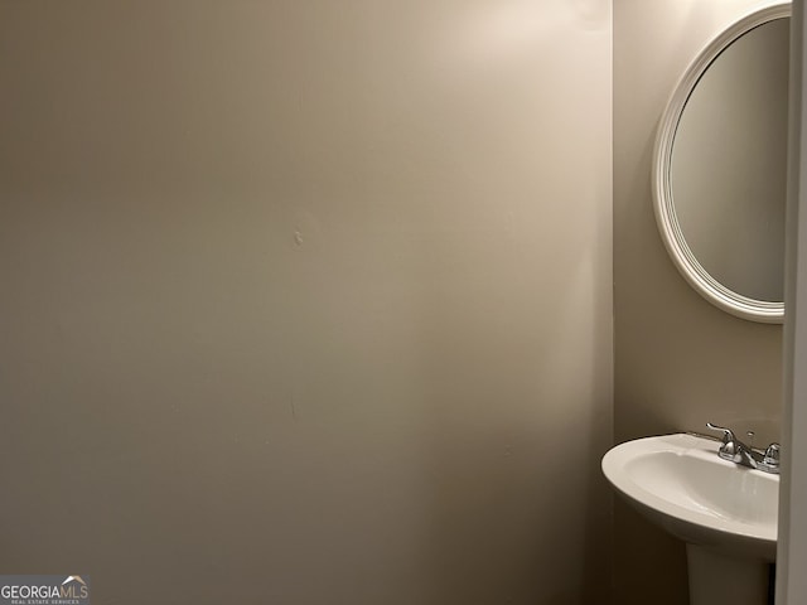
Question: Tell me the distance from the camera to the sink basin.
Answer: 158 centimetres.

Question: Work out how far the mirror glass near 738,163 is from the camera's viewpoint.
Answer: 159 centimetres.

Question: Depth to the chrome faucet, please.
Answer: 151 centimetres.

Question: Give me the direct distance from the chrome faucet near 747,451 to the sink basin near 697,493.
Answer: 15 centimetres.

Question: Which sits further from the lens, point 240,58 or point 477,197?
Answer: Point 477,197.

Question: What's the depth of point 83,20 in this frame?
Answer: 139 centimetres.

